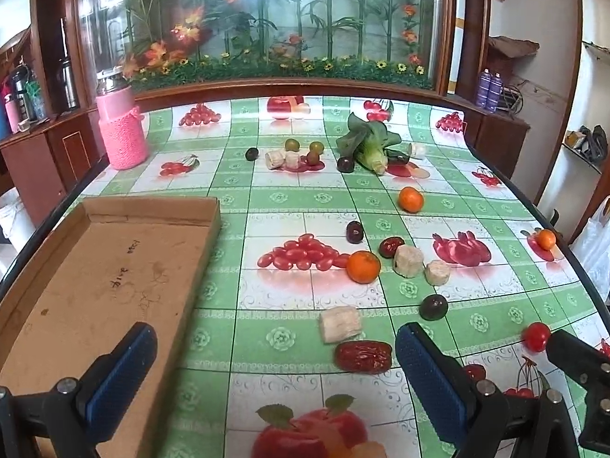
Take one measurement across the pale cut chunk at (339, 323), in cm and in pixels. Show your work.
Physical size: about 3.4 cm
Edges: (319, 329), (362, 318)
Size in the image = sqrt((362 - 319)^2 + (329 - 318)^2) = 44 px
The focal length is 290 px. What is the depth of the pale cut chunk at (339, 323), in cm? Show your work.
Distance from the camera = focal length * physical size / size in the image = 290 * 3.4 / 44 = 22.4 cm
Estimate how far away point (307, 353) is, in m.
0.211
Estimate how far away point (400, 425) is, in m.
0.159
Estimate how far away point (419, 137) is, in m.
0.545
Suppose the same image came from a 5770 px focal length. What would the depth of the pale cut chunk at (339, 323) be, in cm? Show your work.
Distance from the camera = focal length * physical size / size in the image = 5770 * 3.4 / 44 = 445.9 cm
